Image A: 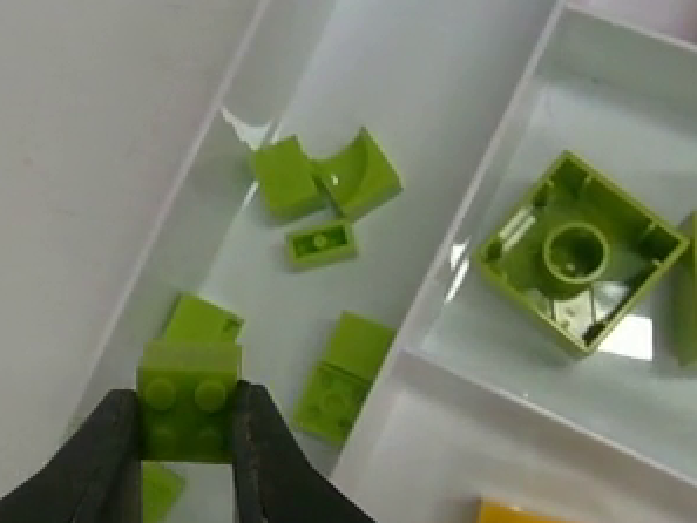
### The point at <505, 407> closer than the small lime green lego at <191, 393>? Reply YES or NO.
NO

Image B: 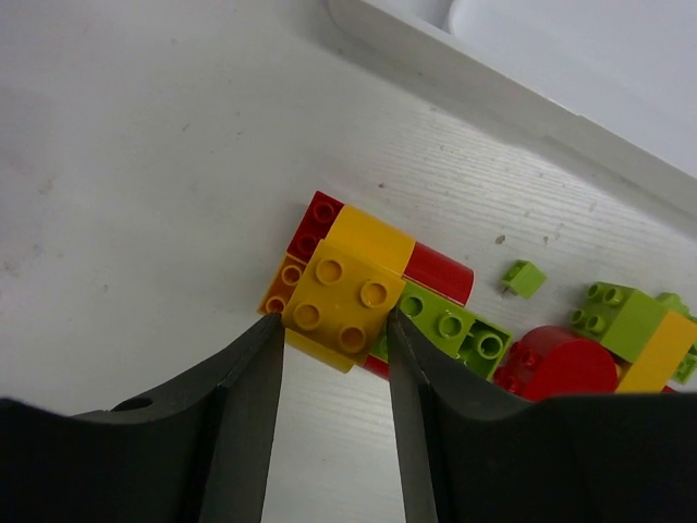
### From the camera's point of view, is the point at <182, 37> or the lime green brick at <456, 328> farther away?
The point at <182, 37>

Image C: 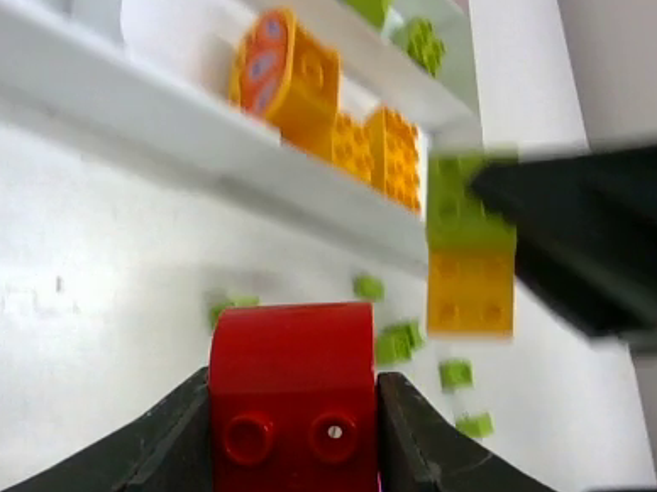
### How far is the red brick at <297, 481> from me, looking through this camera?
About 123 mm

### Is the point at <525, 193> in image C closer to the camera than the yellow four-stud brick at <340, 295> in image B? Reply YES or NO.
NO

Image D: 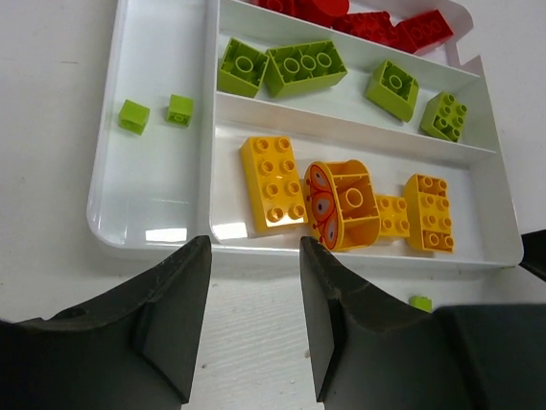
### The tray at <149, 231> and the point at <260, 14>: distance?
About 182 mm

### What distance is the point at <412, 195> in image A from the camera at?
About 234 mm

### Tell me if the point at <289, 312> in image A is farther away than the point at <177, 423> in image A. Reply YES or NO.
YES

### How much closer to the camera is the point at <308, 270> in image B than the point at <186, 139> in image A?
103 mm

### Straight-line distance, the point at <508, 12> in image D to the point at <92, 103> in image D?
About 507 mm

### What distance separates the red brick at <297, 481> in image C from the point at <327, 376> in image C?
About 21 mm

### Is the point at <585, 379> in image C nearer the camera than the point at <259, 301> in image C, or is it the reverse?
The point at <259, 301> in image C

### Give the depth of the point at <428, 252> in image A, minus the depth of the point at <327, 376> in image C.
104 mm

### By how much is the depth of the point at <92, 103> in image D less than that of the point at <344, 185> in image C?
60 mm

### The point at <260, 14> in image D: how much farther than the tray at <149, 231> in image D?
About 49 mm

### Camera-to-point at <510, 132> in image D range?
About 403 mm

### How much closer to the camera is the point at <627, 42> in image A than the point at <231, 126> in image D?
71 mm

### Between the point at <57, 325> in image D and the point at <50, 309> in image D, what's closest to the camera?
The point at <57, 325> in image D

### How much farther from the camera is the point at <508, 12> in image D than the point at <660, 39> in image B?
250 mm

